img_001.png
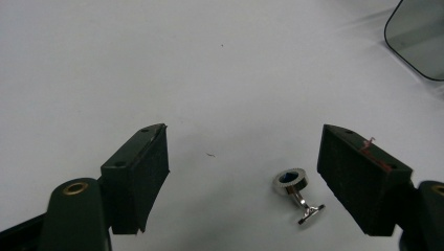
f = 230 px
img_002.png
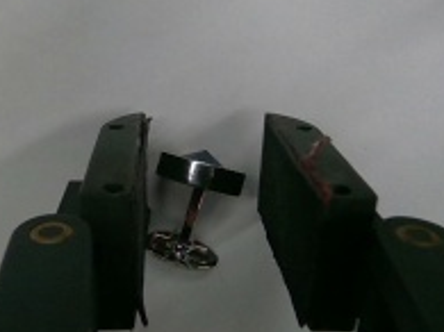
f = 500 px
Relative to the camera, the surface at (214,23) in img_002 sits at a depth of 10.8 centimetres.
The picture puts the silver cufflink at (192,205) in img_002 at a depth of 11.0 centimetres.
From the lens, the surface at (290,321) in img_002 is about 12.0 centimetres away.
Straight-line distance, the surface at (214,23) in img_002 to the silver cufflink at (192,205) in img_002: 4.1 centimetres.
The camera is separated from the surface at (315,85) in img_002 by 11.4 centimetres.
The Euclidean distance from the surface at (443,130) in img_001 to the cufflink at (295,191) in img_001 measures 10.9 centimetres.
